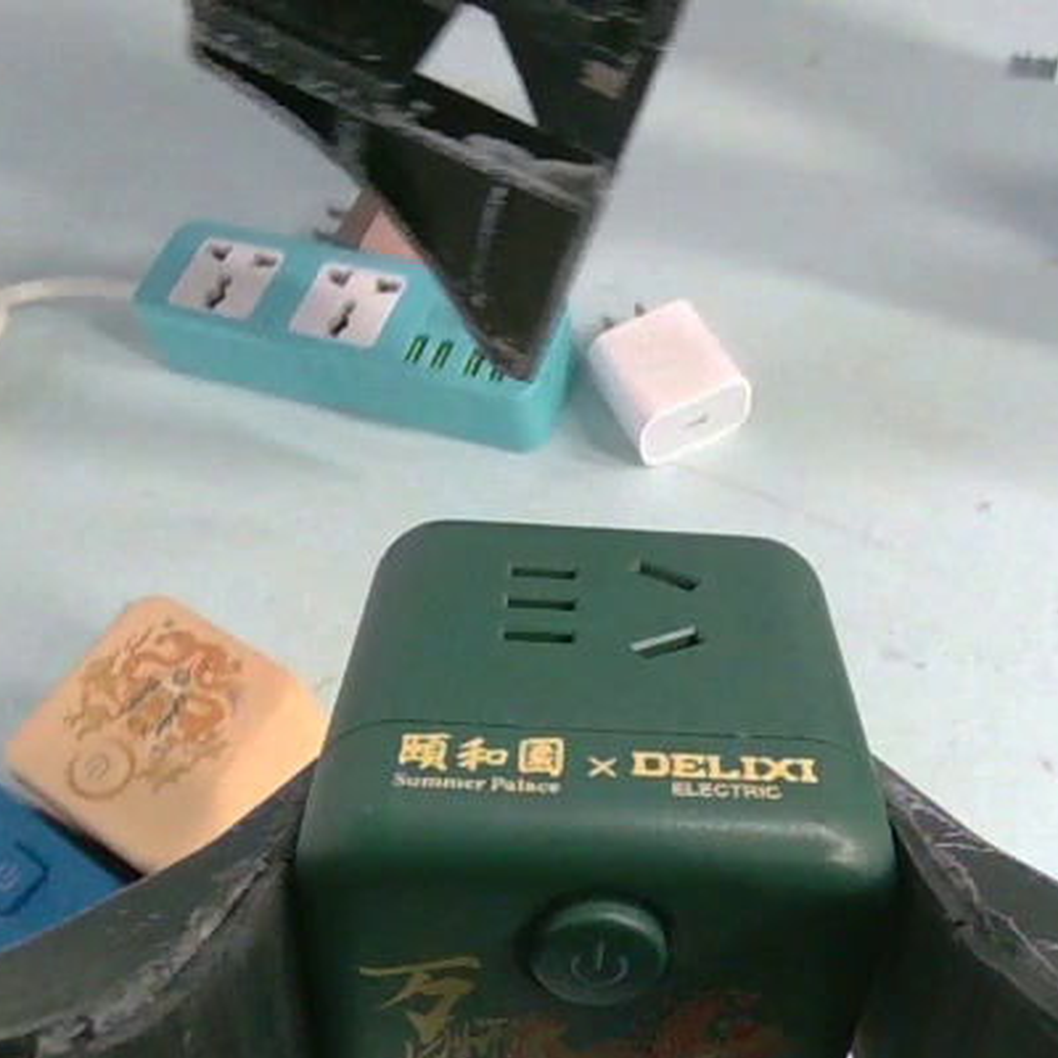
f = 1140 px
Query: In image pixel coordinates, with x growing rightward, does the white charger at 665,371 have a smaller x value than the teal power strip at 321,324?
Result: No
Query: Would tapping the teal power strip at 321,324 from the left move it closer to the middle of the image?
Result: Yes
